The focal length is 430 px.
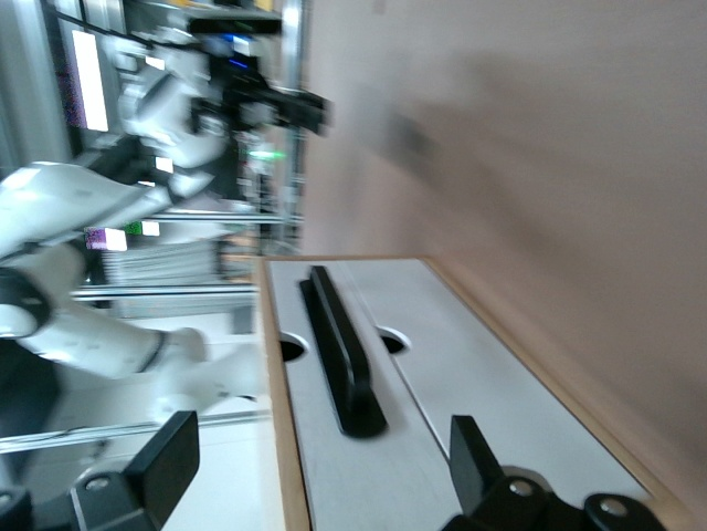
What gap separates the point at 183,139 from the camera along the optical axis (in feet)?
1.619

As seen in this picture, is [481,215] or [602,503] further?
[481,215]

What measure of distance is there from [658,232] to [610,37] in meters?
0.126

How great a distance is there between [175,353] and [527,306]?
0.756 m

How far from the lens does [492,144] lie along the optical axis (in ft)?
1.267

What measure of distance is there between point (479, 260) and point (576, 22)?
0.205 meters

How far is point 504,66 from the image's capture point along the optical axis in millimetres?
365

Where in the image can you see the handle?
(339, 354)

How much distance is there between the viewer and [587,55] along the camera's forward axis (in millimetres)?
278

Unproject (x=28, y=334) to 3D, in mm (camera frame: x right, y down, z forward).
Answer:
(-530, 109, 684)

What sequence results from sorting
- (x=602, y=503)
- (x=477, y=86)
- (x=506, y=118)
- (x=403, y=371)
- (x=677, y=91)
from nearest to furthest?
(x=602, y=503)
(x=677, y=91)
(x=403, y=371)
(x=506, y=118)
(x=477, y=86)

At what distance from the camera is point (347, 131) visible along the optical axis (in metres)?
0.867

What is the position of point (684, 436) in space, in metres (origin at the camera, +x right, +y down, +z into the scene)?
(0.171, 0.088, 0.221)

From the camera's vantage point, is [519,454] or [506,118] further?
[506,118]

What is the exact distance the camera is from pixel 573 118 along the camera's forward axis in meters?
0.292

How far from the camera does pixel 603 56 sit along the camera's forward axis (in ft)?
0.872

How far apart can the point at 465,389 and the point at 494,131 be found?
0.232 metres

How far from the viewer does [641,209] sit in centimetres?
24.3
